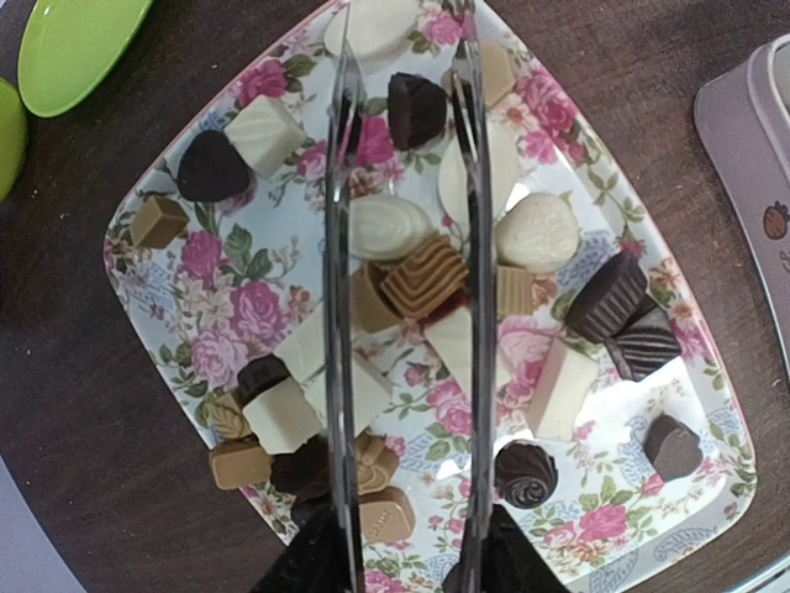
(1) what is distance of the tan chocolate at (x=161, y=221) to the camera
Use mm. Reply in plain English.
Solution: The depth is 162 mm.
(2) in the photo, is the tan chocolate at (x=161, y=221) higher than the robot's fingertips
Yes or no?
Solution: Yes.
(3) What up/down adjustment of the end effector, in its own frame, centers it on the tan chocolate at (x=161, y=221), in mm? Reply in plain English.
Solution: It's 55 mm up in the gripper's frame.
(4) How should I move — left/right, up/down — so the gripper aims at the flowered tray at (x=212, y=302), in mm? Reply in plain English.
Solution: About 93 mm left and 14 mm up.
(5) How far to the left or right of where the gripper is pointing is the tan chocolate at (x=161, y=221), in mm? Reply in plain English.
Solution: Close to 112 mm left.
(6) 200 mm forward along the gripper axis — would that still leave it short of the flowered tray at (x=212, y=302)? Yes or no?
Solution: no
